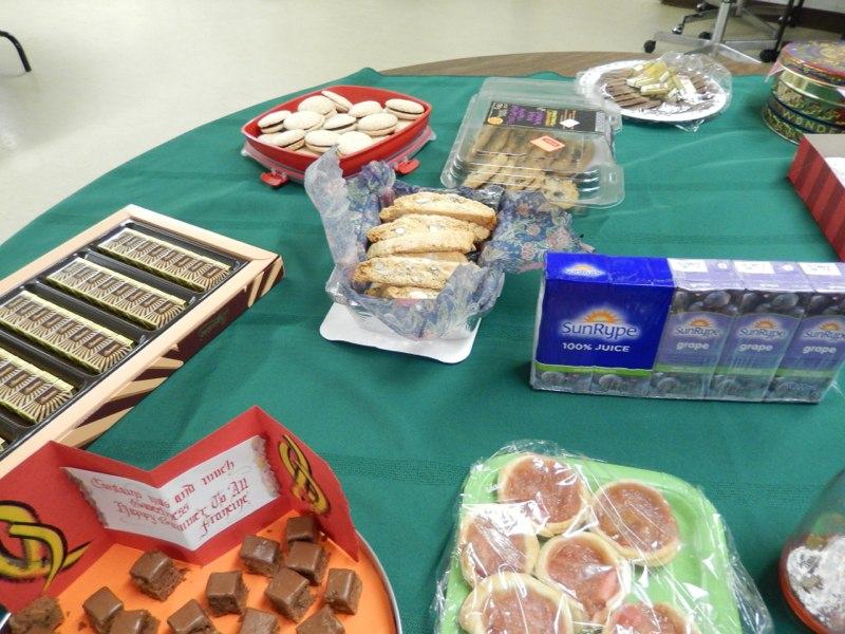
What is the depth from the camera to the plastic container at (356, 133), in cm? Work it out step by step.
Edge pixels: (242, 146), (430, 126)
Physical size across the view ≈ 27.6 cm
Size in pixels = √((430 − 242)² + (146 − 126)²) = 189 px
Focal length ≈ 610 px
Depth = focal length × physical size / size in pixels = 610 × 27.6 / 189 = 89.1 cm
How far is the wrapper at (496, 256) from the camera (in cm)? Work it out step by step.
Edge pixels: (304, 189), (588, 247)
Physical size across the view ≈ 29.8 cm
Size in pixels = √((588 − 304)² + (247 − 189)²) = 290 px
Depth = focal length × physical size / size in pixels = 610 × 29.8 / 290 = 62.7 cm
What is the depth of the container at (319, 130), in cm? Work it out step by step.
Edge pixels: (243, 142), (430, 123)
Physical size across the view ≈ 27.4 cm
Size in pixels = √((430 − 243)² + (142 − 123)²) = 188 px
Depth = focal length × physical size / size in pixels = 610 × 27.4 / 188 = 88.9 cm
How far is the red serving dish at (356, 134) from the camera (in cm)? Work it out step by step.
Edge pixels: (241, 149), (432, 131)
Physical size across the view ≈ 27.9 cm
Size in pixels = √((432 − 241)² + (149 − 131)²) = 192 px
Depth = focal length × physical size / size in pixels = 610 × 27.9 / 192 = 88.6 cm
